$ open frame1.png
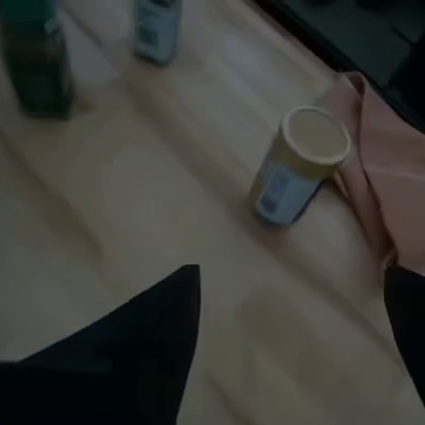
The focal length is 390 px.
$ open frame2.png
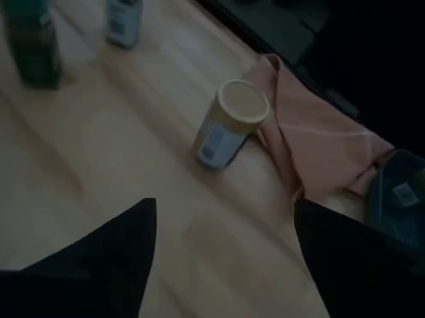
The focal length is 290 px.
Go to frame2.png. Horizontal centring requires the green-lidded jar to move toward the right.
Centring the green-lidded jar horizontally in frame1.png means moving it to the right.
